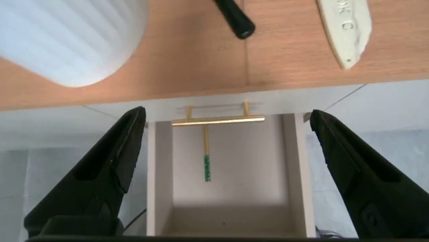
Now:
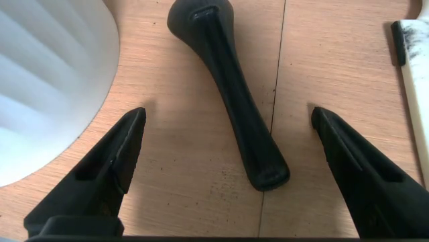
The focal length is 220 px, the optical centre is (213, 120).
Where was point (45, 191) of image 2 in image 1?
[125, 77]
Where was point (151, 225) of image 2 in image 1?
[188, 76]
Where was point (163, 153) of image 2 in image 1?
[184, 41]
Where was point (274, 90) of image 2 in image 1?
out of view
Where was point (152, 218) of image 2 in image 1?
[188, 73]
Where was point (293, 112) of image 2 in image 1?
out of view
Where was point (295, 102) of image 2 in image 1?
out of view
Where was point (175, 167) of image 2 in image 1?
[192, 46]
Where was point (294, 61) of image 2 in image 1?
out of view
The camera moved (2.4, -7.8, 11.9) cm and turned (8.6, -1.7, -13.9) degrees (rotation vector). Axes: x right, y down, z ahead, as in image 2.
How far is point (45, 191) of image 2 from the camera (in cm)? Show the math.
Match in image 1: (125, 77)
Lens distortion: small
Without the rotation = (125, 77) rotated by (-8.6, 1.7, 13.9) degrees = (143, 92)
Disparity in y = 92 - 191 = -99 px
Pixels from centre = 92 - 120 = -28 px
Depth = (focal length · move down - pixels from centre · move ahead) / disparity = (220 · (-7.8) - (-28) · 11.9) / (-99) = (-1716 - (-333.2)) / (-99) = -1382.8 / (-99) = 14.0 cm
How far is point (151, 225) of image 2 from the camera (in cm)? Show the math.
Match in image 1: (188, 76)
Lens distortion: small
Without the rotation = (188, 76) rotated by (-8.6, 1.7, 13.9) degrees = (202, 106)
Disparity in y = 106 - 225 = -119 px
Pixels from centre = 106 - 120 = -14 px
Depth = (focal length · move down - pixels from centre · move ahead) / disparity = (220 · (-7.8) - (-14) · 11.9) / (-119) = (-1716 - (-166.6)) / (-119) = -1549.4 / (-119) = 13.0 cm
